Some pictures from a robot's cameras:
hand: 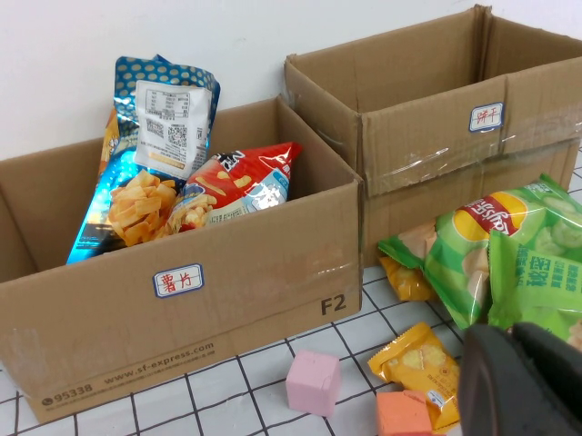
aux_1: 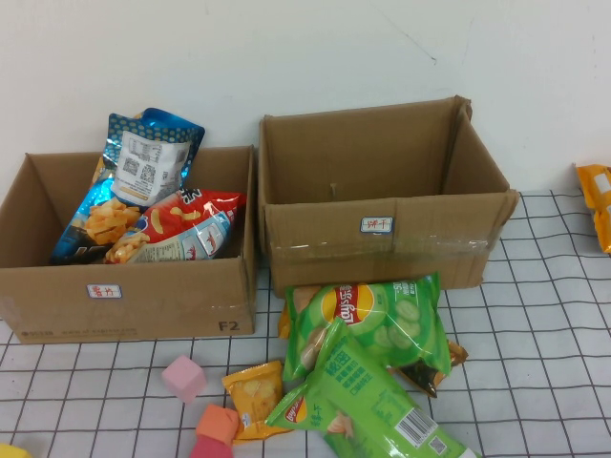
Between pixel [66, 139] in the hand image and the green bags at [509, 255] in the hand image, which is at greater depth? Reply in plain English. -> It's pixel [66, 139] in the hand image.
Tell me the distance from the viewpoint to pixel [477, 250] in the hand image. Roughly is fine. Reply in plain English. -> Estimated at 19 inches.
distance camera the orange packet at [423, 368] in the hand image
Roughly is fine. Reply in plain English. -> Around 18 inches.
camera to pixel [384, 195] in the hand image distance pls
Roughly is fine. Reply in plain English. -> 21 inches, roughly.
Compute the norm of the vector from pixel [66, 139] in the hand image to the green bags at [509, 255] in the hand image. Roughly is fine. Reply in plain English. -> 18 inches
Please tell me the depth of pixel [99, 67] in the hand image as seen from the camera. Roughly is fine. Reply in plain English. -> Its depth is about 22 inches.
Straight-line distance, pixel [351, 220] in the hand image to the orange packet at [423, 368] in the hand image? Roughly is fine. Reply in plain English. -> About 5 inches apart.
